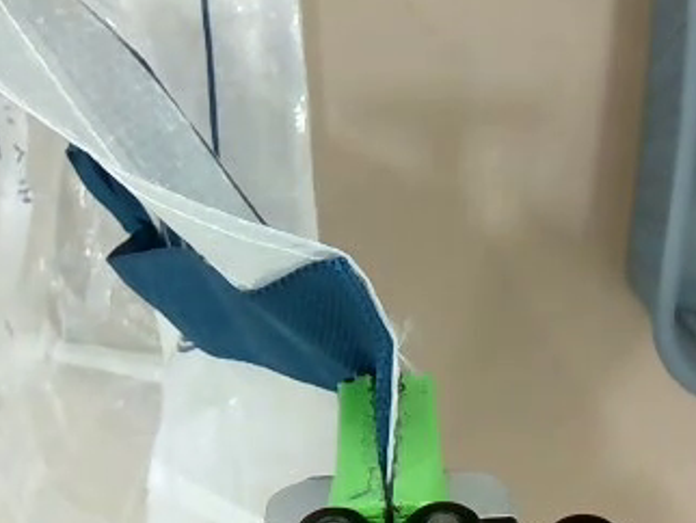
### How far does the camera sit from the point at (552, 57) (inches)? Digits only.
13.6

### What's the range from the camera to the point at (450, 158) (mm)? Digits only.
356

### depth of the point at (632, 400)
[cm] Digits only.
34.8

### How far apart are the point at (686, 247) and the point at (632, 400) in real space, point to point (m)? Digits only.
0.076

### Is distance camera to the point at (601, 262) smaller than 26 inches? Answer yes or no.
yes

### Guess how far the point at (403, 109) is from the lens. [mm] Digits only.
358

